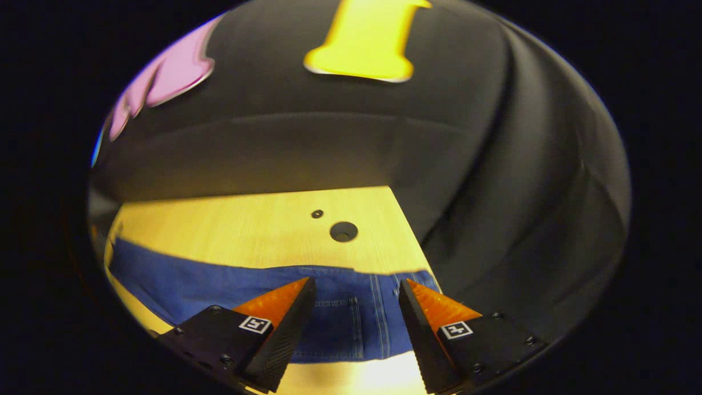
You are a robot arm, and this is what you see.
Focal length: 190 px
| larger camera distance the point at (448, 209) or the point at (364, 306) | point at (448, 209) |
| the point at (340, 185) depth value (cm) | 39 |
| the point at (296, 287) camera range (cm) | 12 |
| farther from lens, the point at (370, 230) or the point at (467, 277) | point at (467, 277) |
| the point at (345, 151) depth (cm) | 32 |
| Euclidean the point at (467, 277)–the point at (296, 287) (cm) | 57 |
